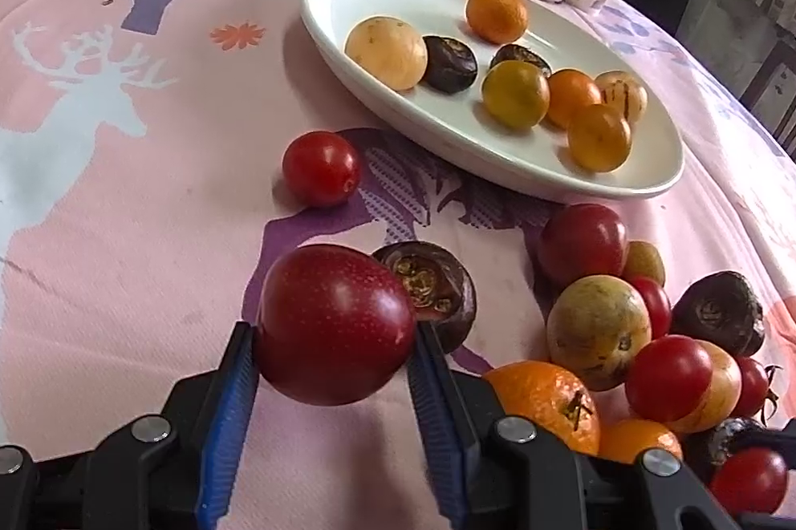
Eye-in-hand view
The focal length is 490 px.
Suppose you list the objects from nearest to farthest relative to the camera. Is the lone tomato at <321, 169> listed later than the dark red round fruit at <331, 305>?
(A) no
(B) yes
B
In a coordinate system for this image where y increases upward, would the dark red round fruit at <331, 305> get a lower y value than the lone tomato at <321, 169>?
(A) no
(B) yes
B
